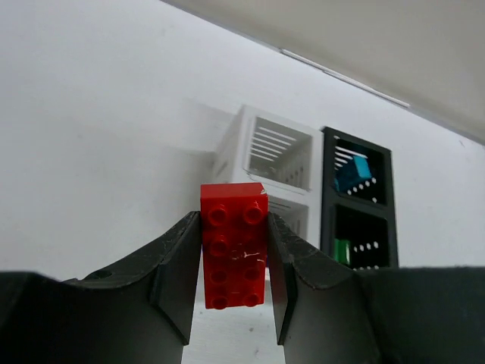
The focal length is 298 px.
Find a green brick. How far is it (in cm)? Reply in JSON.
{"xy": [341, 248], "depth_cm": 39.2}
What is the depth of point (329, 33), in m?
0.563
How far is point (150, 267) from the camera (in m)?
0.080
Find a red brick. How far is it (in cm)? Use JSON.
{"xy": [234, 220], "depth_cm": 13.9}
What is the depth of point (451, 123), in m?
0.707
